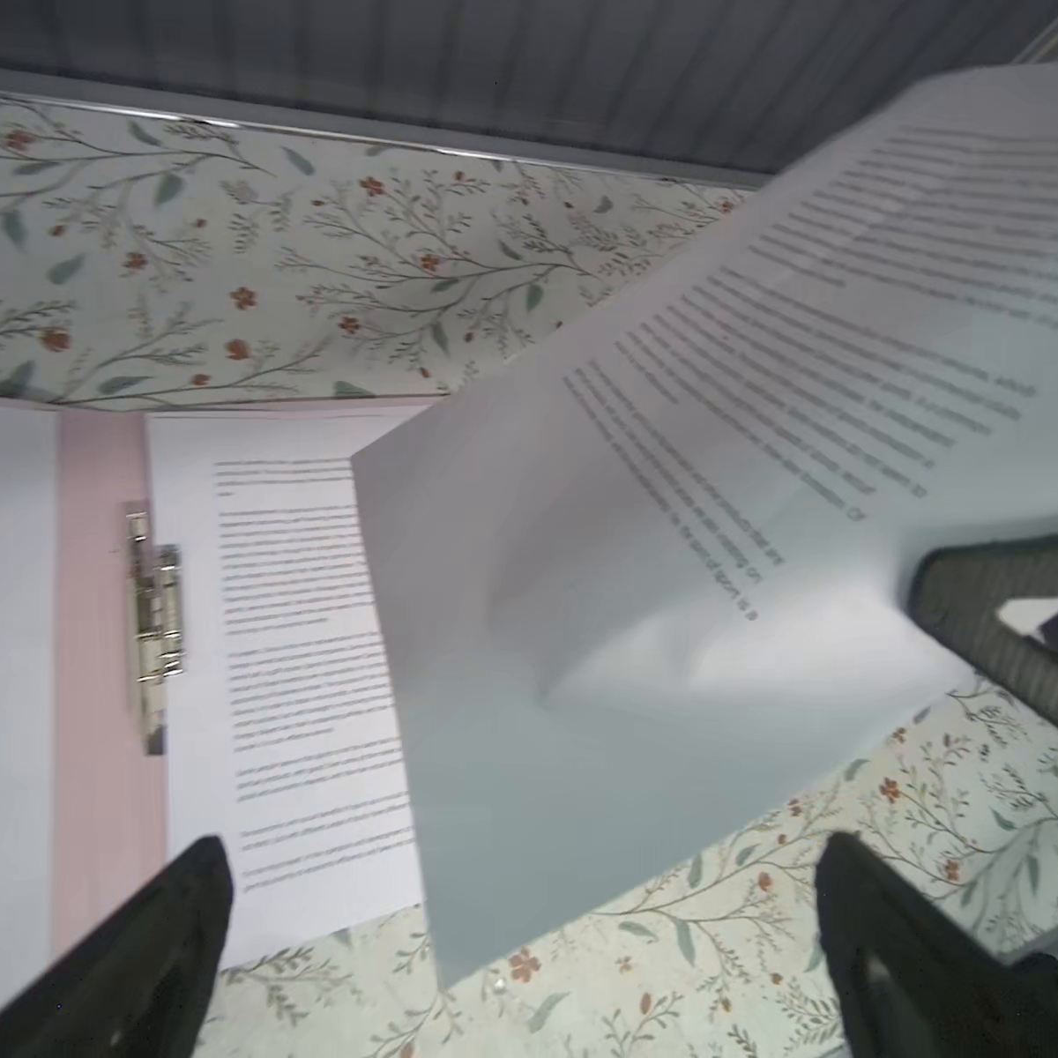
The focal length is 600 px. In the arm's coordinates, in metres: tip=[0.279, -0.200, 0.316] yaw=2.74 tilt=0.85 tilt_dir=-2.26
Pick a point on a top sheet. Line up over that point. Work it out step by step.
Top sheet: at (1024, 321)
Spot straight below the gripper: (362, 789)
Gap right in the image ~ 0.123 m
Gap up in the image ~ 0.110 m
Image right, in the arm's axes = (cos(yaw), sin(yaw)) = (cos(2.74), sin(2.74)) = (-0.920, 0.391)
Image up, in the arm's axes = (-sin(yaw), cos(yaw)) = (-0.391, -0.920)
Move = gap right * image right + gap up * image up = 0.123 * (-0.920, 0.391) + 0.110 * (-0.391, -0.920) = (-0.156, -0.053) m
Goal = tip + move = (0.279, -0.200) + (-0.156, -0.053) = (0.123, -0.253) m
Length of the move = sqrt((-0.156)**2 + (-0.053)**2) = 0.165 m
Lined up before the move (within 0.02 m)? 0.165 >= 0.02, so no
